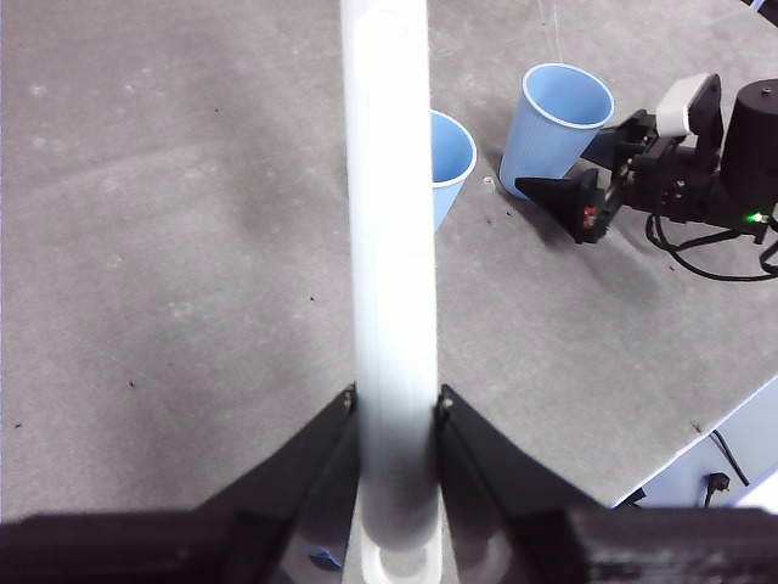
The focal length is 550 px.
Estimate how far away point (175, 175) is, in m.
0.498
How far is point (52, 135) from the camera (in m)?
0.499
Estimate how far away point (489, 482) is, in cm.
8.6
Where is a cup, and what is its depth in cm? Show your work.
Pixel: (565, 104)
Edges: (546, 176), (575, 67)
Size in pixels = sqrt((575 - 546)^2 + (176 - 67)^2) = 113 px
True size ≈ 9.7 cm
Depth = focal length * true size / size in pixels = 550 * 9.7 / 113 = 47.2 cm
